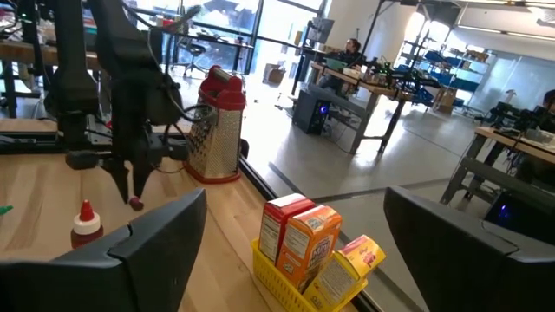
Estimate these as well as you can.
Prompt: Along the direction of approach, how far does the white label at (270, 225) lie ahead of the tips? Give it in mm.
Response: 249

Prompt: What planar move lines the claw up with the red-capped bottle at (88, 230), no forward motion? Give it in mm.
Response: left by 237, down by 150

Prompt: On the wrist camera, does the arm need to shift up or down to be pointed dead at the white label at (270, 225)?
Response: down

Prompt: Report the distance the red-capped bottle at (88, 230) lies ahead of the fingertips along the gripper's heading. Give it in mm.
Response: 186

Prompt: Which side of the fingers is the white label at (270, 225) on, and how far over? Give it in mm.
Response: left by 18

